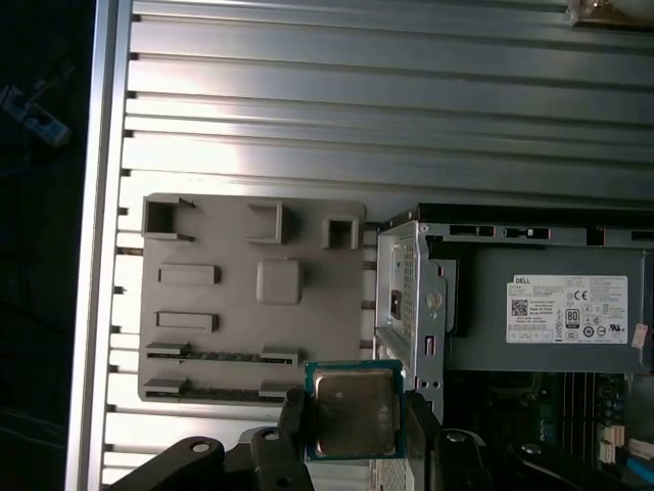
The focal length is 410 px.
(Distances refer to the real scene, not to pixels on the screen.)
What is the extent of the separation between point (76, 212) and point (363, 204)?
1.137 meters

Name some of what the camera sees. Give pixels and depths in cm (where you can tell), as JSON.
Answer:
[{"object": "case wall", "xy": [409, 297]}, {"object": "cpu", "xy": [355, 405], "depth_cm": 15.1}]

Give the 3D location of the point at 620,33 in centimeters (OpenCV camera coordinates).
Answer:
(30.6, -22.7, 41.8)

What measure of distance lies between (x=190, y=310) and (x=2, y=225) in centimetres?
117.8

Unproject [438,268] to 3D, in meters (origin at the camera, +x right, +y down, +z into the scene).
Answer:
(0.066, 0.010, 0.238)

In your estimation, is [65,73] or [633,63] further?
[65,73]

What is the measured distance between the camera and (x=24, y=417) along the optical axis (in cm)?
122.0

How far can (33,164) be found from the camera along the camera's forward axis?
3.979ft

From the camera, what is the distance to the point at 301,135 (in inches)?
16.20

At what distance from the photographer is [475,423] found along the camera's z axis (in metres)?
0.387

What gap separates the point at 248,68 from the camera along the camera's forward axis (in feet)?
1.350

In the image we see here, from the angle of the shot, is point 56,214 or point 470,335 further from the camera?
point 56,214

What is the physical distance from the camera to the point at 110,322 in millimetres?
408

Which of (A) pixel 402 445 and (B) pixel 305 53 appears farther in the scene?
(B) pixel 305 53

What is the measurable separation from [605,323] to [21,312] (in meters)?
1.462

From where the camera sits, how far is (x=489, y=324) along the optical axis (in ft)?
0.823

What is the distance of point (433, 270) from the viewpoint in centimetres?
23.7

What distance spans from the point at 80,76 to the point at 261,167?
1.165 m
